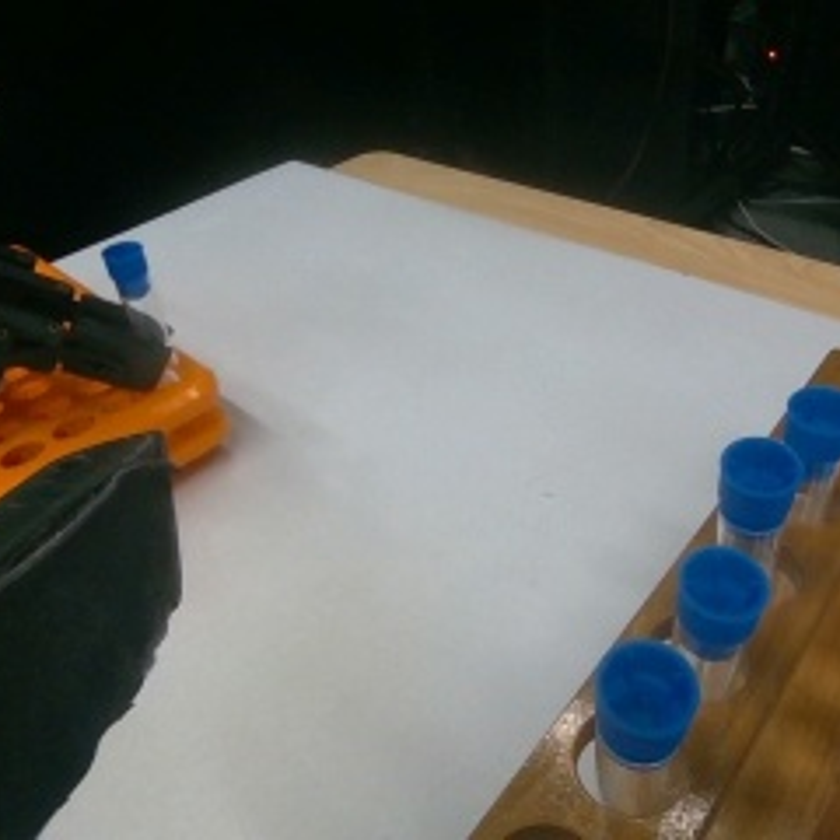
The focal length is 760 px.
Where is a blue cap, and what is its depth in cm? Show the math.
Pixel: (645, 687)
Edge pixels: (647, 642), (647, 764)
Span in the image = 764 - 642 = 122 px
Physical span ≈ 1.9 cm
Depth = focal length · physical span / span in the image = 760 · 1.9 / 122 = 11.8 cm
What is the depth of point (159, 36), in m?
1.06
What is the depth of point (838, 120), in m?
1.75
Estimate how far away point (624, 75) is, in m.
1.50
